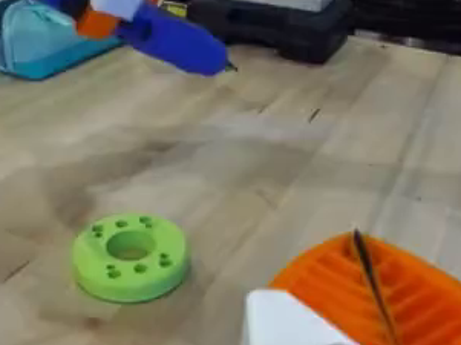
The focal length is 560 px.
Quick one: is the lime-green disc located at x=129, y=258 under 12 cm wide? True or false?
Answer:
true
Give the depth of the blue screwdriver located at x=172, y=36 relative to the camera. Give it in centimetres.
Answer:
48.5 cm
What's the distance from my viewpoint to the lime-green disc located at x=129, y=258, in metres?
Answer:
0.433 m
